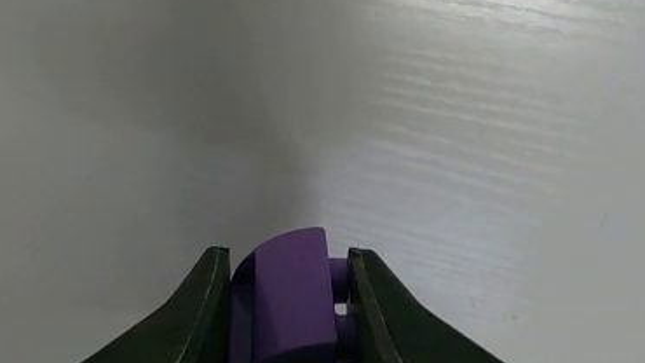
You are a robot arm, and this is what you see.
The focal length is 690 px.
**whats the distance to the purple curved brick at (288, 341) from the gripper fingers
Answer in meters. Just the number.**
0.032

